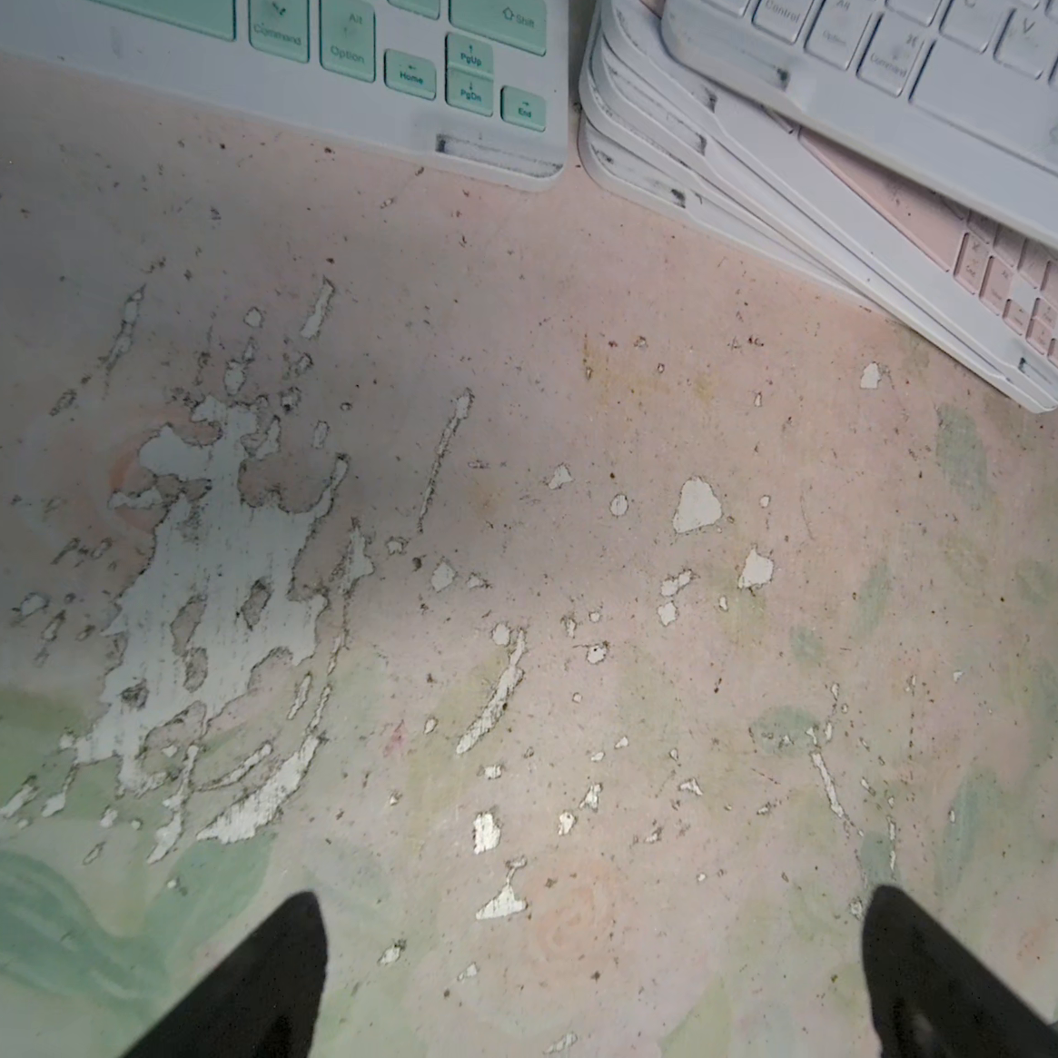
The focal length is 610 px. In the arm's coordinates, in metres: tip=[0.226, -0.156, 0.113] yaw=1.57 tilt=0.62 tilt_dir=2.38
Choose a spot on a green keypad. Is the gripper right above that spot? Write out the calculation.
Green keypad: pixel (343, 15)
Where the gripper would land: (454, 699)
Offset right in the image ≈ -0.029 m
Offset up in the image ≈ 0.178 m
Image right, in the arm's axes = (cos(yaw), sin(yaw)) = (cos(1.57), sin(1.57)) = (0.001, 1.000)
Image up, in the arm's axes = (-sin(yaw), cos(yaw)) = (-1.000, 0.001)
Move = offset right · image right + offset up · image up = -0.029 · (0.001, 1.000) + 0.178 · (-1.000, 0.001) = (-0.178, -0.029) m
Target = tip + move = (0.226, -0.156) + (-0.178, -0.029) = (0.048, -0.185) m
Length of the move = √((-0.178)² + (-0.029)²) = 0.180 m
Lined up (within 0.02 m)? 0.180 ≥ 0.02, so no
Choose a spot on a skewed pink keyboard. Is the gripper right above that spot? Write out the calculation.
Skewed pink keyboard: pixel (1033, 283)
Where the gripper would land: (454, 699)
Offset right in the image ≈ 0.228 m
Offset up in the image ≈ 0.141 m
Image right, in the arm's axes = (cos(yaw), sin(yaw)) = (cos(1.57), sin(1.57)) = (0.001, 1.000)
Image up, in the arm's axes = (-sin(yaw), cos(yaw)) = (-1.000, 0.001)
Move = offset right · image right + offset up · image up = 0.228 · (0.001, 1.000) + 0.141 · (-1.000, 0.001) = (-0.141, 0.228) m
Target = tip + move = (0.226, -0.156) + (-0.141, 0.228) = (0.085, 0.072) m
Length of the move = √((-0.141)² + 0.228²) = 0.268 m
Lined up (within 0.02 m)? 0.268 ≥ 0.02, so no
